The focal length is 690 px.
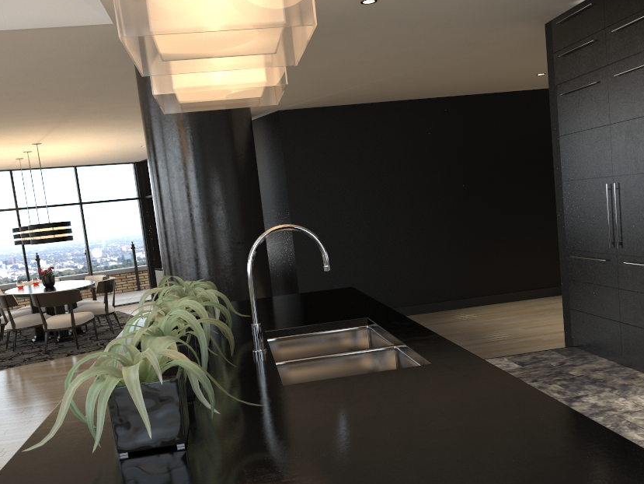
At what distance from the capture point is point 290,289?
29.1ft

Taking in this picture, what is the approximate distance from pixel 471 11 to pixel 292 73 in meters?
2.02

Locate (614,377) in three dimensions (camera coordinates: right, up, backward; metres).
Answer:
(1.92, -0.89, -4.39)

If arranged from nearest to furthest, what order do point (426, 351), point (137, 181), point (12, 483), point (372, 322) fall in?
point (12, 483)
point (426, 351)
point (372, 322)
point (137, 181)

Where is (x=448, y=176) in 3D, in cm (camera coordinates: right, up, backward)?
(163, 84, -887)

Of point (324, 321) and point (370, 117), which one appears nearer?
point (324, 321)

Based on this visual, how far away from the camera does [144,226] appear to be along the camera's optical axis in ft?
44.7

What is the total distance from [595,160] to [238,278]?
2.62 m

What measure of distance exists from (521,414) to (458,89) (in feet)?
24.2

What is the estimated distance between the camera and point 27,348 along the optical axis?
9426 millimetres

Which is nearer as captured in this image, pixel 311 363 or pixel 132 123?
pixel 311 363

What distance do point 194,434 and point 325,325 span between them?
129 centimetres

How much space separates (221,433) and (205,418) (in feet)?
0.46

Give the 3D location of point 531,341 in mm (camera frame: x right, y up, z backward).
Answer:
(2060, -978, -6618)

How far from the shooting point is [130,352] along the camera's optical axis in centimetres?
149

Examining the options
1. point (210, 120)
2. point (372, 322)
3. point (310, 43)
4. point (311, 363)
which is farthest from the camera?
point (310, 43)

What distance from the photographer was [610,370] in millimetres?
4583

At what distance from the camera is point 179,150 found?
15.1ft

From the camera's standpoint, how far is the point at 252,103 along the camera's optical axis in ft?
11.1

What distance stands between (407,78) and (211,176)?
10.8 ft

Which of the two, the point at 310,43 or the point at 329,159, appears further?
the point at 329,159

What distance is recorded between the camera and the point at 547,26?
5.33 meters

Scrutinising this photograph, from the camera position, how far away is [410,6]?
4.52 m
